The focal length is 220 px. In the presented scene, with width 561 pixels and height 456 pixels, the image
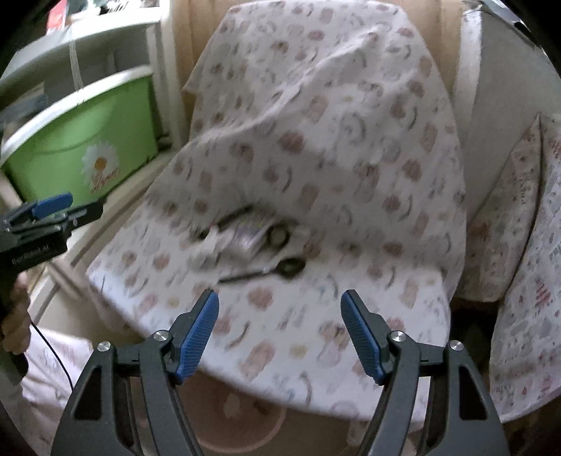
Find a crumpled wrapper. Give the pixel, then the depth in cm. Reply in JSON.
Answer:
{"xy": [249, 232], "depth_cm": 29.4}

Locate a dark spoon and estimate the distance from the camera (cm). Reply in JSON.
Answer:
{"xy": [281, 268], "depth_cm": 27.9}

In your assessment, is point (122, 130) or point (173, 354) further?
point (122, 130)

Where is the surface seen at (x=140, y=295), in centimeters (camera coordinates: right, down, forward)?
(-19.9, 8.4, 25.2)

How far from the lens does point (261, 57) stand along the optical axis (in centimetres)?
29.6

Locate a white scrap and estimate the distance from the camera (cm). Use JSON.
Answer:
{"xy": [207, 249], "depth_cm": 27.7}

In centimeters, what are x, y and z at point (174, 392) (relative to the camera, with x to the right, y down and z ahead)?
(-3.3, 4.8, 4.7)

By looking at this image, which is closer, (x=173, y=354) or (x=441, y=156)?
(x=173, y=354)

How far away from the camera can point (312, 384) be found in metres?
0.180

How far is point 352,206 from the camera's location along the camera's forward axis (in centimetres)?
27.0

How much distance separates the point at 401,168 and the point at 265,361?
11.28 inches

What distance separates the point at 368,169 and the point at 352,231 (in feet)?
0.315

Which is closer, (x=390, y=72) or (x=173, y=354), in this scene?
(x=173, y=354)

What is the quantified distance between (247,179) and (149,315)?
236mm

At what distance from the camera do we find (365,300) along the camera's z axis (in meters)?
0.247

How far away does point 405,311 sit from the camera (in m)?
0.230

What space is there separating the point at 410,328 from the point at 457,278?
0.146 metres

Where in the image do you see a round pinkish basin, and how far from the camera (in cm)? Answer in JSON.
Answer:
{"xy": [238, 417], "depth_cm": 42.3}

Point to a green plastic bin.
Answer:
(88, 140)

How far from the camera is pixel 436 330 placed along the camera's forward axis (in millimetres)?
203

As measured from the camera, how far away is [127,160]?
42.8 centimetres

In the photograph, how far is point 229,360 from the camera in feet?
0.655
